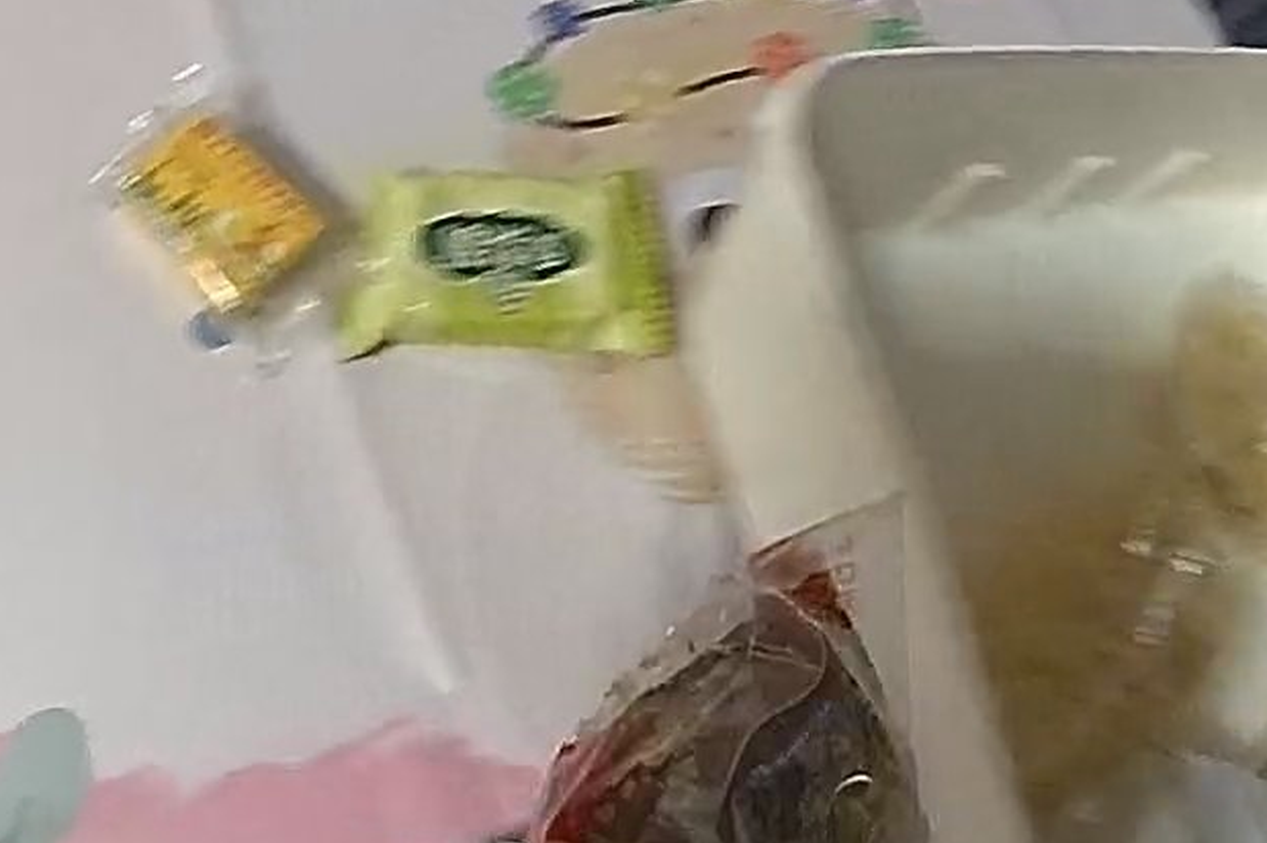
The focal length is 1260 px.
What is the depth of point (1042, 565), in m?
0.309
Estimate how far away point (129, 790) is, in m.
0.248
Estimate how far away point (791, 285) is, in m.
0.232
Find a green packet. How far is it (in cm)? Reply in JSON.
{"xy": [467, 260], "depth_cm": 27.5}
